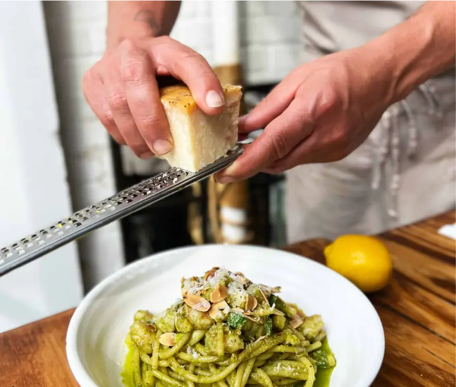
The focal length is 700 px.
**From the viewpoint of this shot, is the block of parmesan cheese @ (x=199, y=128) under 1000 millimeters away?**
Yes.

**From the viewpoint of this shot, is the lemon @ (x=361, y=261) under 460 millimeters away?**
No.

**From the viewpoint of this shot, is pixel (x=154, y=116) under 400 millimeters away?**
No.

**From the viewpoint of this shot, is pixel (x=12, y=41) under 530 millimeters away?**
No.

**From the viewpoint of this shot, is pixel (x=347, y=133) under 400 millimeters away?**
No.

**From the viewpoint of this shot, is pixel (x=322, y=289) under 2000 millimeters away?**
Yes.

